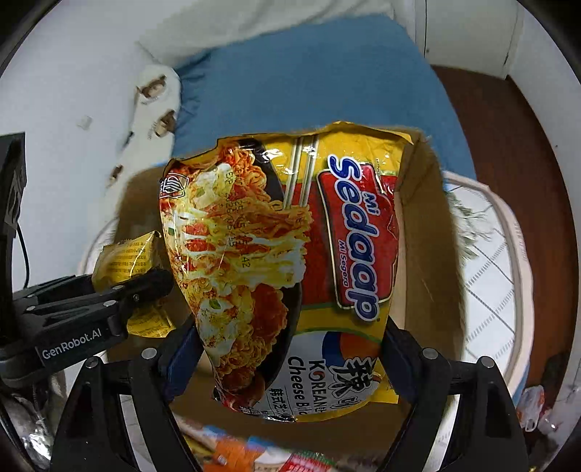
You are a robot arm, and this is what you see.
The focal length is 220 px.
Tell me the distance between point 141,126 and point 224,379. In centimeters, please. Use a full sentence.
Going straight from point 141,126 to point 224,379 covers 119.3 centimetres.

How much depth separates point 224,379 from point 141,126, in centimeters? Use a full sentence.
Along the optical axis, point 141,126 is offset behind point 224,379 by 72.9 centimetres.

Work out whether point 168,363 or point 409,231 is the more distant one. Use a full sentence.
From the camera's viewpoint, the farther of point 168,363 and point 409,231 is point 409,231.

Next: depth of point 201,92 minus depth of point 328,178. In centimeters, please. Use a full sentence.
The depth gap between point 328,178 and the farther point 201,92 is 75.4 centimetres.

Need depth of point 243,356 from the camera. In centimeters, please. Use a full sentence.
From the viewpoint of this photo, point 243,356 is 7.7 centimetres away.

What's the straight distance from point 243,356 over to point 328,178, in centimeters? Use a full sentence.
The vector from point 243,356 to point 328,178 has a length of 7.4 centimetres.

